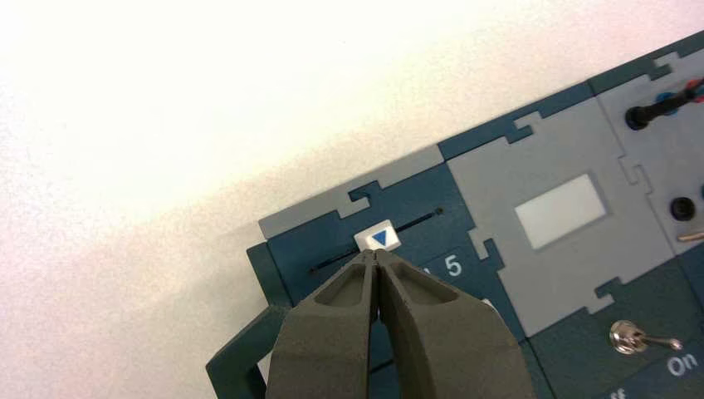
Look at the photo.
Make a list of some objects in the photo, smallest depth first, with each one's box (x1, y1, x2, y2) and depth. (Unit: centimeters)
metal toggle switch: [609, 320, 682, 355], 18.6 cm
blue gray task board: [247, 32, 704, 398], 19.1 cm
black probe: [625, 79, 704, 131], 19.8 cm

